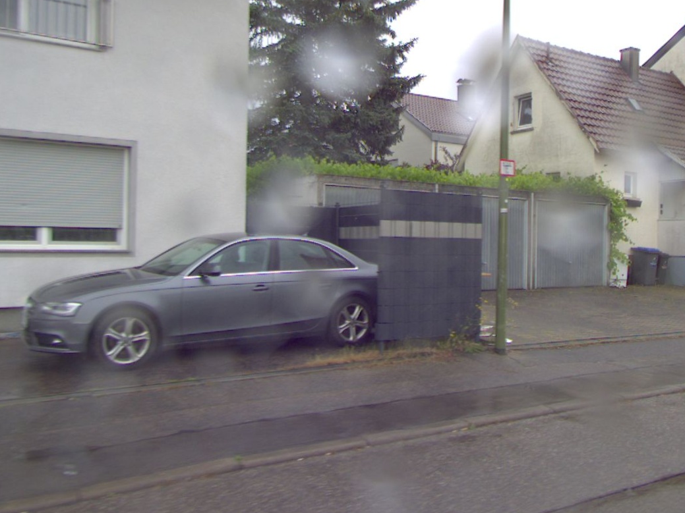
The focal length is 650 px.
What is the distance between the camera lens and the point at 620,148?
18280mm

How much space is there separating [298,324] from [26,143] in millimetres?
4549

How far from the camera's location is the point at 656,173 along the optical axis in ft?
63.1

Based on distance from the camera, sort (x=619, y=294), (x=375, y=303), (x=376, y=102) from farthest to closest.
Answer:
(x=376, y=102), (x=619, y=294), (x=375, y=303)

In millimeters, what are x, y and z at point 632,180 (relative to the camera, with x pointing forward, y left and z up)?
(18882, -8666, 2192)

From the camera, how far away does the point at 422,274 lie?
813cm

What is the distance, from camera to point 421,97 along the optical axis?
110 feet

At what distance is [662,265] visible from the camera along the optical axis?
1904 cm

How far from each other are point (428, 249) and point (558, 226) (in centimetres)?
954

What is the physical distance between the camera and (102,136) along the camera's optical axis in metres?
9.58

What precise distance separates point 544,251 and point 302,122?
41.7 feet

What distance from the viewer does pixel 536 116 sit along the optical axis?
19629 millimetres

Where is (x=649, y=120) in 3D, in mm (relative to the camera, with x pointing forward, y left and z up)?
(19953, -9724, 4152)

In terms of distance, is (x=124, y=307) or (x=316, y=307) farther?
(x=316, y=307)

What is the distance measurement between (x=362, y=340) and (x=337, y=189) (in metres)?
5.83

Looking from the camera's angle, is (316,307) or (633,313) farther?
(633,313)

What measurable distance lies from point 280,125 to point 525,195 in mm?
10098

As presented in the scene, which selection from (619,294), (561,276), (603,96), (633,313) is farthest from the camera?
(603,96)

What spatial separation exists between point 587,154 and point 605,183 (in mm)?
973

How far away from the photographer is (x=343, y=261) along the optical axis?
850 cm

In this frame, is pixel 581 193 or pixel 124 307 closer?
pixel 124 307

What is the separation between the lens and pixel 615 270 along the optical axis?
17512mm

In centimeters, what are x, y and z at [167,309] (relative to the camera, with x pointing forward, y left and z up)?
(717, 189, -55)
